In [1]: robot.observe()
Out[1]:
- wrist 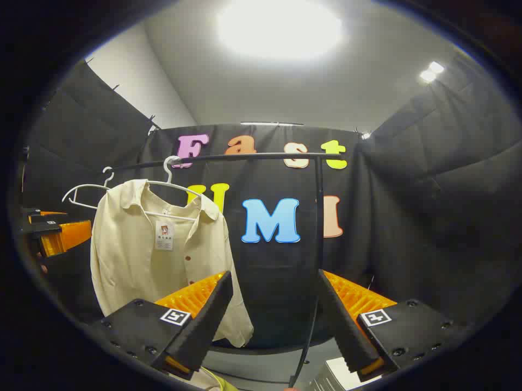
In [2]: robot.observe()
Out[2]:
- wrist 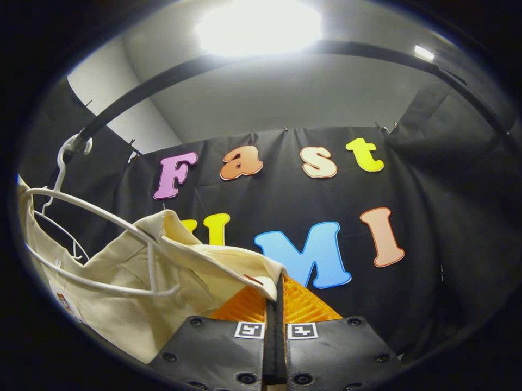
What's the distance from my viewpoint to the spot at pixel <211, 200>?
31.5 inches
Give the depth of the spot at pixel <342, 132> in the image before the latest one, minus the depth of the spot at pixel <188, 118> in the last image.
-41.9 inches
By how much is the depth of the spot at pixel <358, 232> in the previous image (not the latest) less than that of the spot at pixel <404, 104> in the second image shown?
31.0 inches
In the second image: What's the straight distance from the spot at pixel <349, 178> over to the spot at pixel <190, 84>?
92.5 inches
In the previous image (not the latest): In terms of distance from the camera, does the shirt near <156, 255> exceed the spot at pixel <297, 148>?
no
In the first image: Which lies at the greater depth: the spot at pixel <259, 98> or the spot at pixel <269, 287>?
the spot at pixel <259, 98>
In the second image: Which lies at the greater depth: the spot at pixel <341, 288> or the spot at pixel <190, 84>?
the spot at pixel <190, 84>
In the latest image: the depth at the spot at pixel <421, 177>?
22.4 inches
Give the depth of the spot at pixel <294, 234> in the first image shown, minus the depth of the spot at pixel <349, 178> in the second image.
9.1 inches
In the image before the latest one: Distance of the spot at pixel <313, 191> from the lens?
42.6 inches
